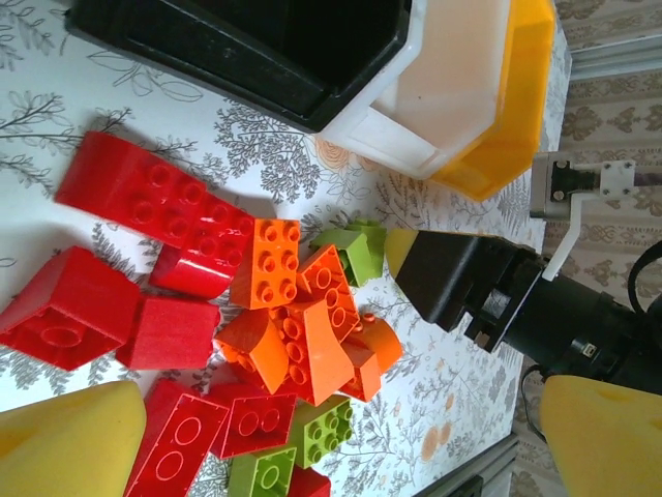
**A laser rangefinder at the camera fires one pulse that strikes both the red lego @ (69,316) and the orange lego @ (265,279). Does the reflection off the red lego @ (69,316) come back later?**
No

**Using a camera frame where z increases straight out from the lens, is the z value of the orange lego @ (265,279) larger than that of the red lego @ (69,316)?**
Yes

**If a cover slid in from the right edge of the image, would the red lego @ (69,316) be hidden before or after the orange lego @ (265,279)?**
After

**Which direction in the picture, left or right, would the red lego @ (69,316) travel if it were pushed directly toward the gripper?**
Right

